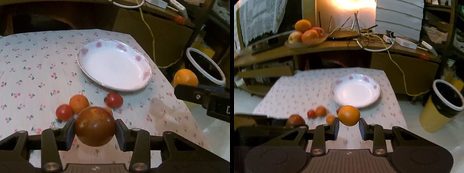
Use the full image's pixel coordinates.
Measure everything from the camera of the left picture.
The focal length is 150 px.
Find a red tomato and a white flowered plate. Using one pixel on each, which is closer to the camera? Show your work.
Red tomato: pixel (64, 112), depth ≈ 23.7 cm
White flowered plate: pixel (114, 68), depth ≈ 36.2 cm
Depths: 23.7 < 36.2
Closer: red tomato
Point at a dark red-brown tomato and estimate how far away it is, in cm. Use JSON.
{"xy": [94, 126], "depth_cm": 12.3}
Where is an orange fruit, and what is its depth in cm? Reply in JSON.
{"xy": [79, 103], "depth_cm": 25.3}
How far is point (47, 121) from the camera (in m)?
0.24
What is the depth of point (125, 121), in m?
0.27
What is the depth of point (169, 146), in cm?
7.2
